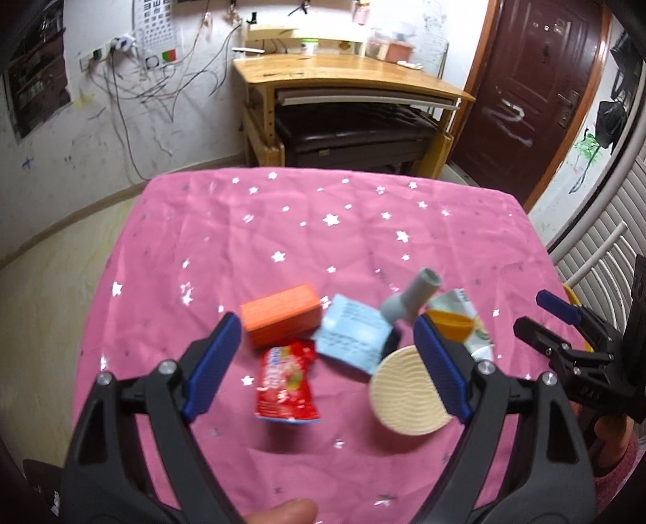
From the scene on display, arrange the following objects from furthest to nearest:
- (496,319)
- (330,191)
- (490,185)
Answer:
(490,185) → (330,191) → (496,319)

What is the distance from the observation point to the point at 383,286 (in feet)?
0.70

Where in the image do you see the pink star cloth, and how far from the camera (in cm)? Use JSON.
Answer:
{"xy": [323, 226], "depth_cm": 24.8}

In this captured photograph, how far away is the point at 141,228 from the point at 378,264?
25.9 centimetres

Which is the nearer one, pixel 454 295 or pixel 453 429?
pixel 453 429

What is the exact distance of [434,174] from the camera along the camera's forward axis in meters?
1.35

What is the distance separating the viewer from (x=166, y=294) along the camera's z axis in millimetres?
183

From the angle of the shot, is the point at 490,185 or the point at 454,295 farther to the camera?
the point at 490,185

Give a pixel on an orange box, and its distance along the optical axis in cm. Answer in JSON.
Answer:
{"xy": [281, 315], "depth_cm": 15.7}

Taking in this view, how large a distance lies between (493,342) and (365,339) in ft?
0.44

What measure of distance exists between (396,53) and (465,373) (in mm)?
1690

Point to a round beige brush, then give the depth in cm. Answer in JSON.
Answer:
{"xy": [408, 393], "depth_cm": 13.5}

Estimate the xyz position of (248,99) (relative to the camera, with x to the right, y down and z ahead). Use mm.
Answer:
(-427, -840, 1107)

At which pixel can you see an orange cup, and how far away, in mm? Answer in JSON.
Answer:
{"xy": [450, 325], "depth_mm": 153}

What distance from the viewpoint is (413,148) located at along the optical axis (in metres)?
1.22

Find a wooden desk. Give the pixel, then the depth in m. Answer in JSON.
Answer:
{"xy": [347, 73], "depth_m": 0.767}

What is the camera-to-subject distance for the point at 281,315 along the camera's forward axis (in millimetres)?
157

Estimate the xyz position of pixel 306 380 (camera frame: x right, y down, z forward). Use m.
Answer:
(-0.013, 0.077, 0.137)

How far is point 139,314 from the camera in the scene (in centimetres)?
16.6

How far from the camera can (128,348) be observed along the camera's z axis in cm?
14.5

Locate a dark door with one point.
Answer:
(537,81)

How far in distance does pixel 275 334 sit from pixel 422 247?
171 mm

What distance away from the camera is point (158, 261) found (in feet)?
0.66
